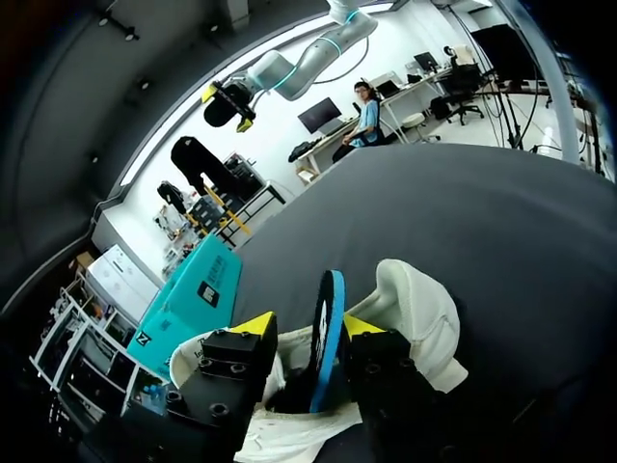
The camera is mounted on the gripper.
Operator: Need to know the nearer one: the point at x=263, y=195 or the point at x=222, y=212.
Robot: the point at x=222, y=212
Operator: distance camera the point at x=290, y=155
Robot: approximately 2.72 metres
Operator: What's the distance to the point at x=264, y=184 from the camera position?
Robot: approximately 2.68 metres
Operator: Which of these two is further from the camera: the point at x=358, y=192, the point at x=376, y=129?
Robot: the point at x=376, y=129
